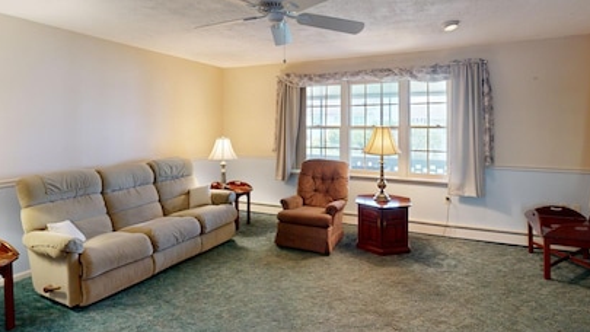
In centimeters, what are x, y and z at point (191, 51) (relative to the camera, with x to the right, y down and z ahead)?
(-139, -155, 477)

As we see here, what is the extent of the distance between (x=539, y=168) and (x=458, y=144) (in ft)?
3.08

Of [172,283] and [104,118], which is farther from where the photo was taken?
[104,118]

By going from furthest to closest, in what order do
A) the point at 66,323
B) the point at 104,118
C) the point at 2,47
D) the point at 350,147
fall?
1. the point at 350,147
2. the point at 104,118
3. the point at 2,47
4. the point at 66,323

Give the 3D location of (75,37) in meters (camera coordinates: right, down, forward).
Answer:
(-2.37, -1.40, 3.83)

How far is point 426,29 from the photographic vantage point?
368 centimetres

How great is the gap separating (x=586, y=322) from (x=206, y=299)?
2867 millimetres

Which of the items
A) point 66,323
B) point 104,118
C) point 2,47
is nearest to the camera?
point 66,323

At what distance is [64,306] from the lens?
9.43 feet

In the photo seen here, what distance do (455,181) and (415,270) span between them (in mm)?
1549

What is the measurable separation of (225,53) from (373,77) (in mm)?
2105

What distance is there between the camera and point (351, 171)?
5.35 metres

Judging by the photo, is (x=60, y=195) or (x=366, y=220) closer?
(x=60, y=195)

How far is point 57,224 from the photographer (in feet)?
9.99

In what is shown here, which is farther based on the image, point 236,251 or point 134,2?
point 236,251

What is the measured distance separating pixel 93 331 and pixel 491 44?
4.99m

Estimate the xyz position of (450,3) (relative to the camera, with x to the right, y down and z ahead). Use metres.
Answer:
(1.32, -1.37, 2.92)

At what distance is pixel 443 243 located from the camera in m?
4.31

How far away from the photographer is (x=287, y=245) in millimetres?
4156

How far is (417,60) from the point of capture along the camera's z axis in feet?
15.5

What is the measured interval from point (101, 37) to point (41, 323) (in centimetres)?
299

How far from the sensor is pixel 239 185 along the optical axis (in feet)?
17.4

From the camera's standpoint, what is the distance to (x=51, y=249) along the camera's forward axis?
9.11 ft
